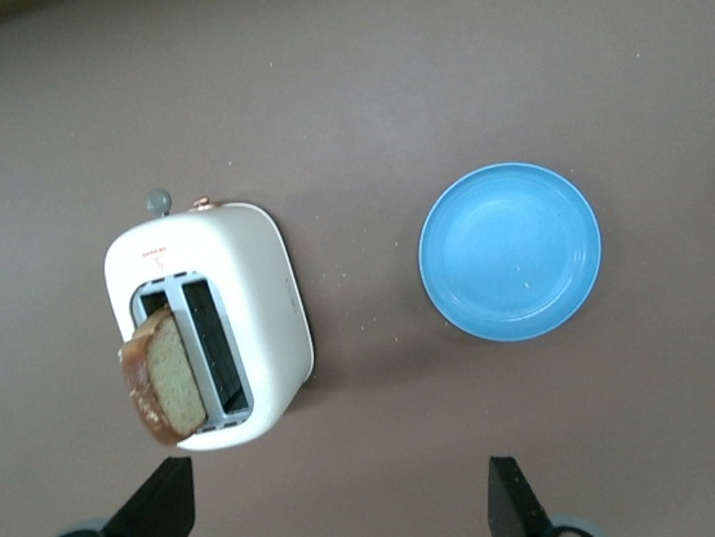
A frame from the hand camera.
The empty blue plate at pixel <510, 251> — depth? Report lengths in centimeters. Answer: 56.4 centimeters
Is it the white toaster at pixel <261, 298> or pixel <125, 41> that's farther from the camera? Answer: pixel <125, 41>
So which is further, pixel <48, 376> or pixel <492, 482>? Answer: pixel <48, 376>
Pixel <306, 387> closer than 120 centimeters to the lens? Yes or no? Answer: yes
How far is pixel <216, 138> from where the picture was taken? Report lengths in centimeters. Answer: 58.9 centimeters
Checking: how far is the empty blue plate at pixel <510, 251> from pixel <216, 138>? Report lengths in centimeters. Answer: 36.4 centimeters
